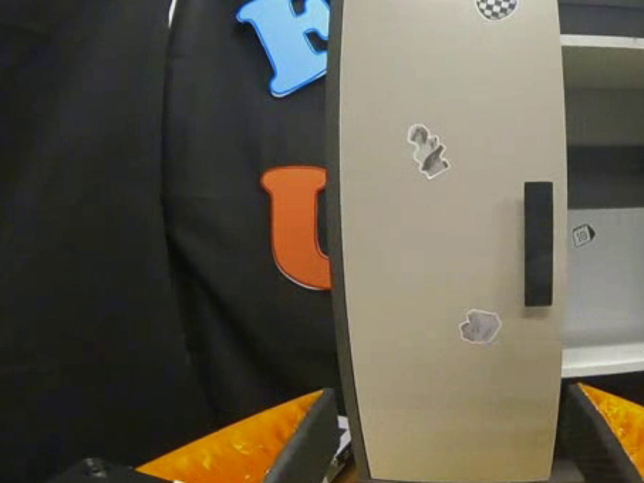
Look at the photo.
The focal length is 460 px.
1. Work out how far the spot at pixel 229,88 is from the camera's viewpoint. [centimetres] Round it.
77 cm.
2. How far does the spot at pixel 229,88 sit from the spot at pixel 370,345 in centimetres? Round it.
58 cm.
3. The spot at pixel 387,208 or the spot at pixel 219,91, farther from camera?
The spot at pixel 219,91.
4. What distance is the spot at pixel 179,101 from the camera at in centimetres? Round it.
80 cm.
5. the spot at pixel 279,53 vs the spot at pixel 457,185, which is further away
The spot at pixel 279,53.
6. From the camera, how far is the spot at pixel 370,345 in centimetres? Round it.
45 cm.
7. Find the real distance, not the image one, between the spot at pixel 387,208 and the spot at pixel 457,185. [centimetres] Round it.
7 cm.
